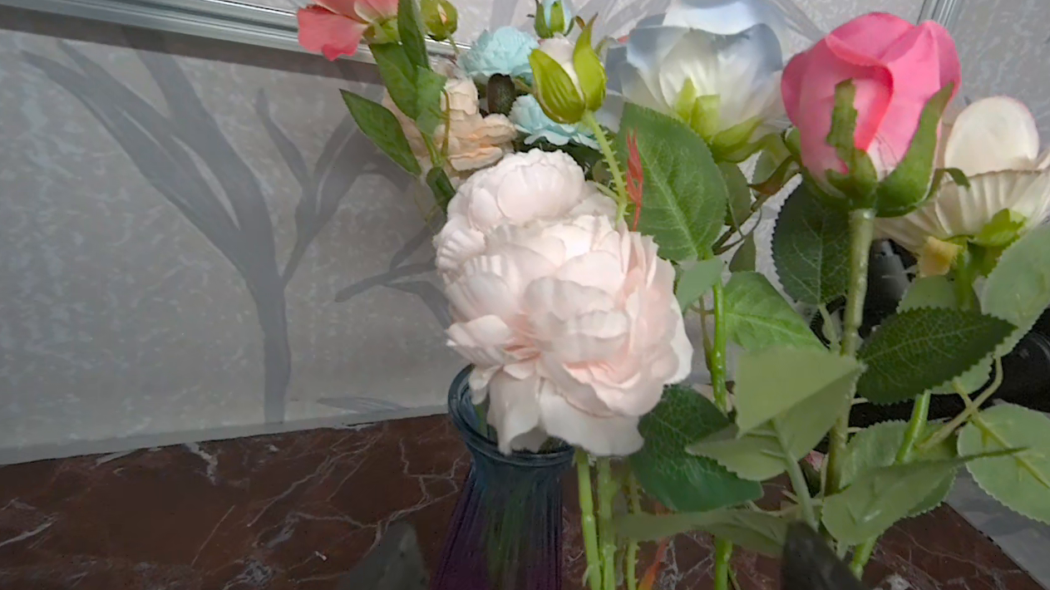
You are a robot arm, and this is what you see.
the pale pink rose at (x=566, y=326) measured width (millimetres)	63
